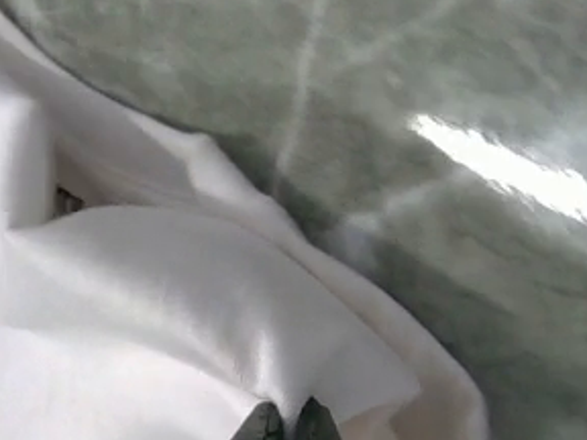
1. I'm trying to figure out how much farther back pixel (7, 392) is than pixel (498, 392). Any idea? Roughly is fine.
12 centimetres
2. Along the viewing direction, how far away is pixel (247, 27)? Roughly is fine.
19 centimetres
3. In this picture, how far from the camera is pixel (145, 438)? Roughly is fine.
21 centimetres
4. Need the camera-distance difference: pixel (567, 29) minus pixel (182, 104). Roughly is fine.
-9 centimetres
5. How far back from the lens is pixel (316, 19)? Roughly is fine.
17 centimetres
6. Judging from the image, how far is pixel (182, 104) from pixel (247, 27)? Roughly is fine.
4 centimetres
